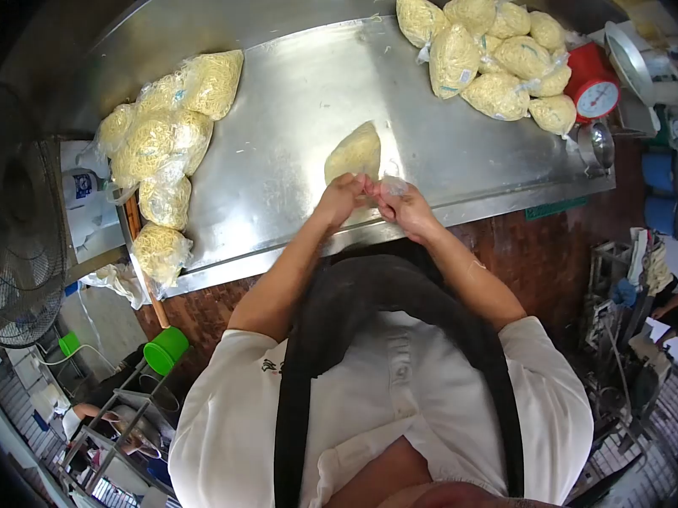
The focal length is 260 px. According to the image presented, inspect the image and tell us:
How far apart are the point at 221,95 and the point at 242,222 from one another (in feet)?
1.108

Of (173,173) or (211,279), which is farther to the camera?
(211,279)

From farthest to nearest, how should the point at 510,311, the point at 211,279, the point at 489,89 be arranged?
the point at 211,279, the point at 489,89, the point at 510,311

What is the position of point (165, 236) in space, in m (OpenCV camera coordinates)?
(-0.468, -0.047, 0.589)

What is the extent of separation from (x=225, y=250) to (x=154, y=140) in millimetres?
363

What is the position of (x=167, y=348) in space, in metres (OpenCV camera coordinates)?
(-1.151, 0.620, 1.381)

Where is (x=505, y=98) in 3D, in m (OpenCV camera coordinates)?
(0.402, -0.385, 0.459)

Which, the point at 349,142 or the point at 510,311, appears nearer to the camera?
the point at 510,311

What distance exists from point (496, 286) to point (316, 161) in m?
0.473

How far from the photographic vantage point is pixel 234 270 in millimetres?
666

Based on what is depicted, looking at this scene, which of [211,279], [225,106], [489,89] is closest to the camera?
[489,89]

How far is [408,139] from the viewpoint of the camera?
0.573 meters

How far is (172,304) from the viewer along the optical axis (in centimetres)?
148.8

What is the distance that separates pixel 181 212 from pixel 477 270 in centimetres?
70.0

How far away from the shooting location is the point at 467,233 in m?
1.460

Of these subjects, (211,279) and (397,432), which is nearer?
(397,432)

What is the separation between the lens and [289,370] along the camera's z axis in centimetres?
22.4

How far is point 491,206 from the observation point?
0.592 m

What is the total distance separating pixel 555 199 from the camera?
56.4 centimetres

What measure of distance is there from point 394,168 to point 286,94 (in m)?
0.329

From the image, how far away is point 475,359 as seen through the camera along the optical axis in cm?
20.3

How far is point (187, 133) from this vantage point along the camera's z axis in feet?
1.665

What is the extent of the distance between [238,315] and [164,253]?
1.216ft
